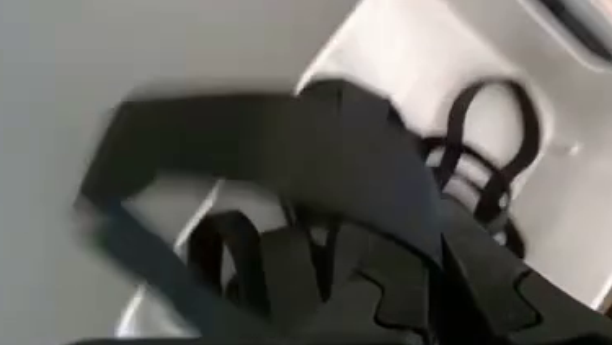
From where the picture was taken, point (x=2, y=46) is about 224 mm away.
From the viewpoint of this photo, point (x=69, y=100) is 230 mm away.
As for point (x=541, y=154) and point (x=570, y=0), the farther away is point (x=541, y=154).
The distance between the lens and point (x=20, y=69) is 226 mm.
